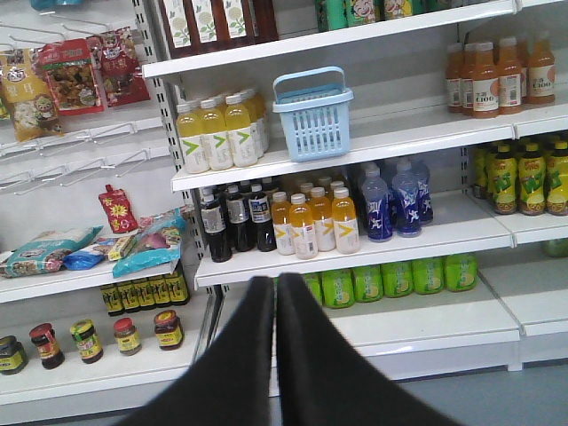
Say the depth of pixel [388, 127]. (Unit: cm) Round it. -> 131cm
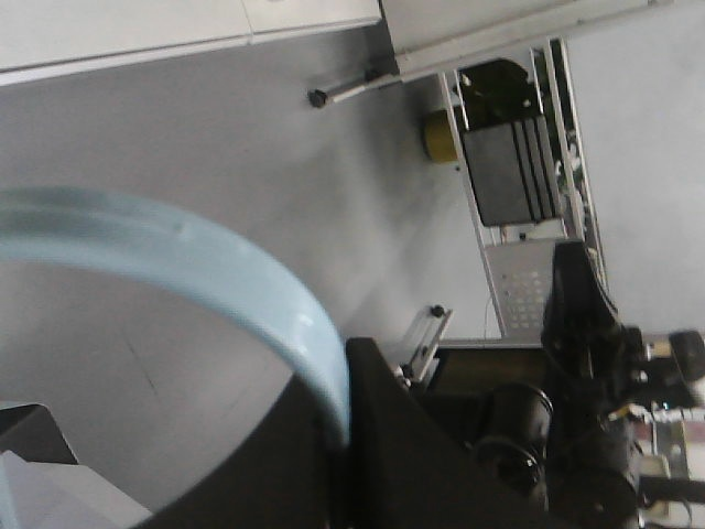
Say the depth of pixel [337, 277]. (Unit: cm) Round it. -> 198cm
